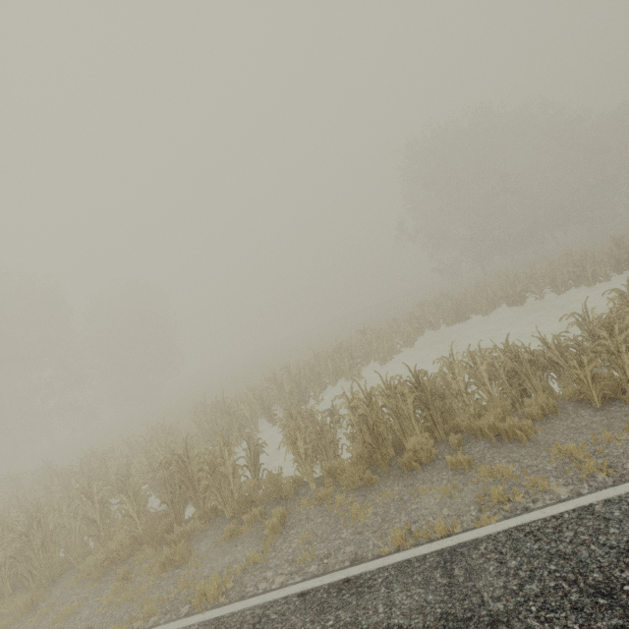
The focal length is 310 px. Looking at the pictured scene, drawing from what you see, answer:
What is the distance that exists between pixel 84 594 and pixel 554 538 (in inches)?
362

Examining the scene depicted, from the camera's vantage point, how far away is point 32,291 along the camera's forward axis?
31.5 metres

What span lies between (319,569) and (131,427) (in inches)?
1047

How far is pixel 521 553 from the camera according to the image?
3.92 metres

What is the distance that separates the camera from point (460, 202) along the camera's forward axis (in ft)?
105

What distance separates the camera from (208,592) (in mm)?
5219

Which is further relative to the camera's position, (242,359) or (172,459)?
(242,359)

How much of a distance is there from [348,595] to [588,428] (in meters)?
5.27

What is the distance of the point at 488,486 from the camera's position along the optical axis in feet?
17.9

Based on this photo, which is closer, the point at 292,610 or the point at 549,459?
the point at 292,610

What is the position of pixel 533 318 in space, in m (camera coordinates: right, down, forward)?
(11.67, 0.24, 16.78)

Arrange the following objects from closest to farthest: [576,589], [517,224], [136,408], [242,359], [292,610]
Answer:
[576,589] < [292,610] < [517,224] < [136,408] < [242,359]

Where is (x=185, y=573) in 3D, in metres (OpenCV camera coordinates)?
(-2.56, 5.13, 6.23)

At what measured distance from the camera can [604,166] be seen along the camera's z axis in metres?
32.1

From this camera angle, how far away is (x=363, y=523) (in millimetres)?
5758

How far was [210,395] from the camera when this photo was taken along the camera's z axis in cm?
2664

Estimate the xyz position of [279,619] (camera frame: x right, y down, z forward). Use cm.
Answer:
(-48, 418, 431)

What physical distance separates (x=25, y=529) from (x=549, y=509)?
448 inches

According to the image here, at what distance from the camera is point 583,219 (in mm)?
30719

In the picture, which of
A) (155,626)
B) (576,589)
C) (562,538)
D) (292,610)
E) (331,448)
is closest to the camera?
(576,589)

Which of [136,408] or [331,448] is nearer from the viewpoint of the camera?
[331,448]

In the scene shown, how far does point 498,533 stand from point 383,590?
69.1 inches
